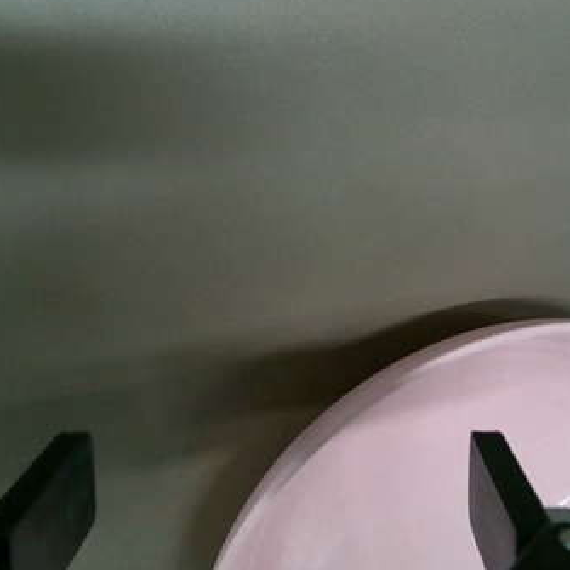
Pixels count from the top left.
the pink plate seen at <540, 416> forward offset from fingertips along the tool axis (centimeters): 6
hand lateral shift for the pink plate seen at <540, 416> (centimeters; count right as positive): 8
